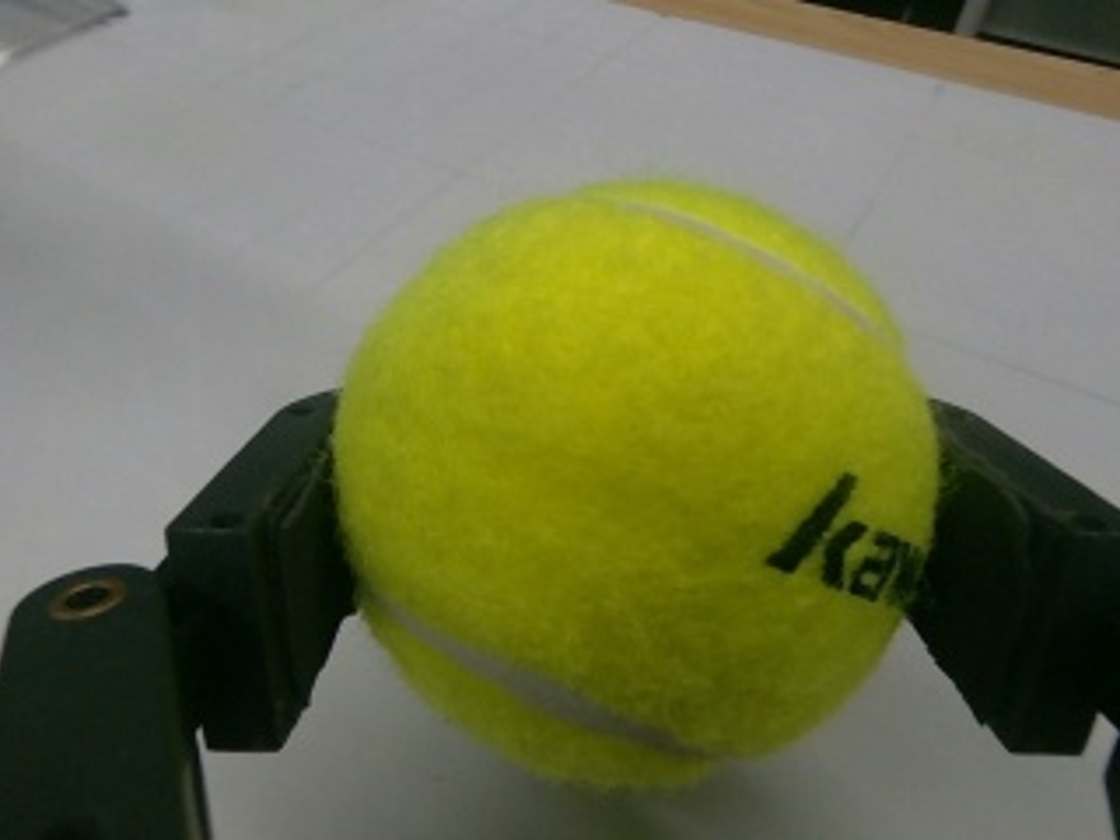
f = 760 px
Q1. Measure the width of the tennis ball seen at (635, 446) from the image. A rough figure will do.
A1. Somewhere near 49 millimetres.

